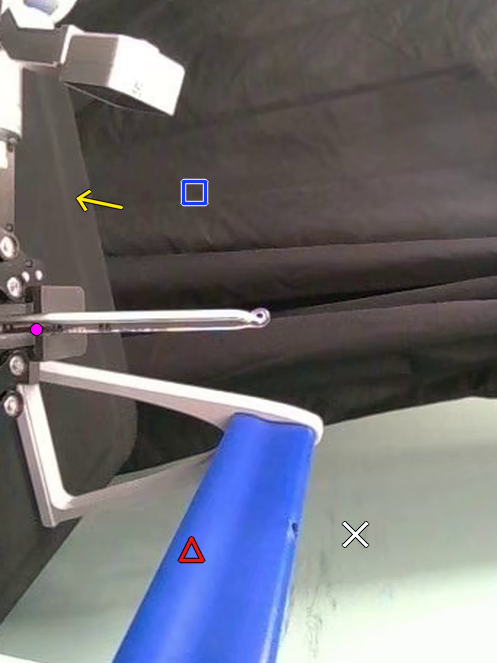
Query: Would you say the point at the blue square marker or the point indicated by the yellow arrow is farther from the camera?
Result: The point at the blue square marker is further away.
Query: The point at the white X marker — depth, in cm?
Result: It's 95.2cm away.
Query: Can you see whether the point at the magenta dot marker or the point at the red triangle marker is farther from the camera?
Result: The point at the red triangle marker is more distant.
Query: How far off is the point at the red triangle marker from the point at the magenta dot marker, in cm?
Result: Straight line: 21.8cm.
